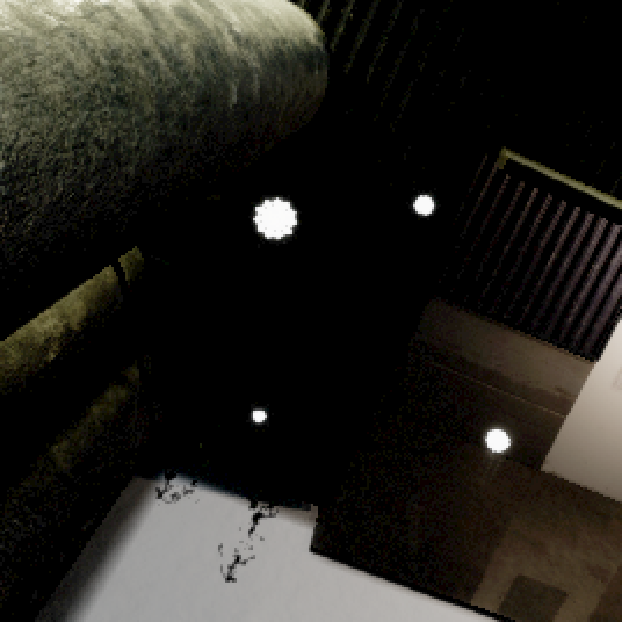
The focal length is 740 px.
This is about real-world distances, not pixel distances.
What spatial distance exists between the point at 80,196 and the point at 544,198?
21.5ft

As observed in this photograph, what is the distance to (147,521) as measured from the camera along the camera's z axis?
20.6 feet

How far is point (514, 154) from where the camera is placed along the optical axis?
5.38 metres

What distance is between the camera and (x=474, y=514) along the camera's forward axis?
24.9 feet

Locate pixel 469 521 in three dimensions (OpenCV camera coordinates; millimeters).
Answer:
(1586, 2005, 7480)

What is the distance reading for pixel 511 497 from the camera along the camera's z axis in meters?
8.08

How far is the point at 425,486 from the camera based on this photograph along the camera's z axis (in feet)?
25.4

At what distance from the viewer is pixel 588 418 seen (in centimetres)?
847

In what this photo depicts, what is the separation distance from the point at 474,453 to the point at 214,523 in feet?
10.9

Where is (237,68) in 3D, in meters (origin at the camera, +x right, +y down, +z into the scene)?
(-0.29, -1.00, 3.06)

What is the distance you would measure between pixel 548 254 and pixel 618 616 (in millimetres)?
3514

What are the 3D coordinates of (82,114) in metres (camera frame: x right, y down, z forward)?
(-0.51, -0.46, 1.81)

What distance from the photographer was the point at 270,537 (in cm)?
654

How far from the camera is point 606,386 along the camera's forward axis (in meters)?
8.29

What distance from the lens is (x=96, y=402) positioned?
568 centimetres
